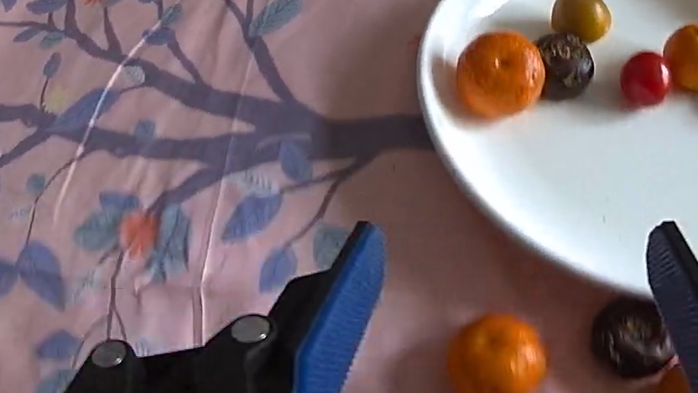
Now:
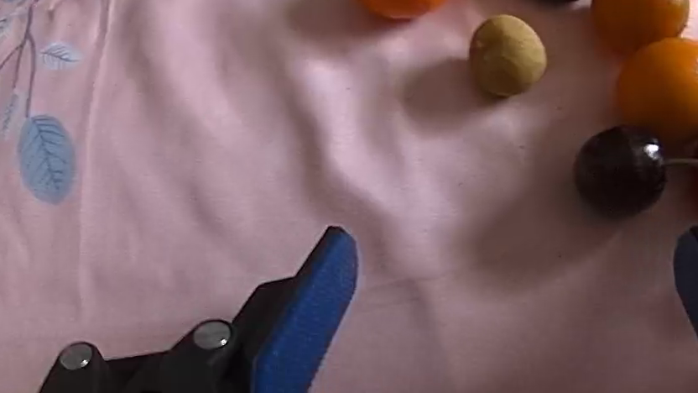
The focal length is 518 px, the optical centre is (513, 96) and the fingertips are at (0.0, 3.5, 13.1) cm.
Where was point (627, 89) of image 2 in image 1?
out of view
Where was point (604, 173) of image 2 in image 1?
out of view
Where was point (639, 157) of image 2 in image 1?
out of view
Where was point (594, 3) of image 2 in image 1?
[659, 386]
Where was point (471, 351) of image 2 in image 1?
out of view
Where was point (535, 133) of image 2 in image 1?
out of view
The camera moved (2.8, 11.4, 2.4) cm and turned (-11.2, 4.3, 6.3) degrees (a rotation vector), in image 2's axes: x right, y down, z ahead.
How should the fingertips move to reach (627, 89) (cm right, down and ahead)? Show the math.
In image 1: out of view, so can't triangulate
Depth ≈ 16.1 cm
Right of the camera = (x − centre x) × depth ÷ focal length = (627 − 513) × 16.1 ÷ 518 = 3.5 cm
Down from the camera = (y − centre y) × depth ÷ focal length = (89 − 96) × 16.1 ÷ 518 = -0.2 cm
From the fingertips = (right, down, depth) − fingertips = (3.5, -0.2, 16.1) − (0.0, 3.5, 13.1) = (3.5, -3.7, 3.0) cm
Would closing now pinch that exact spot? no
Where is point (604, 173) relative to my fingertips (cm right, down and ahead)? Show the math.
In image 1: out of view, so can't triangulate
Depth ≈ 14.1 cm
Right of the camera = (x − centre x) × depth ÷ focal length = (604 − 513) × 14.1 ÷ 518 = 2.5 cm
Down from the camera = (y − centre y) × depth ÷ focal length = (173 − 96) × 14.1 ÷ 518 = 2.1 cm
From the fingertips = (right, down, depth) − fingertips = (2.5, 2.1, 14.1) − (0.0, 3.5, 13.1) = (2.5, -1.4, 1.0) cm
Would closing now pinch that exact spot? maybe
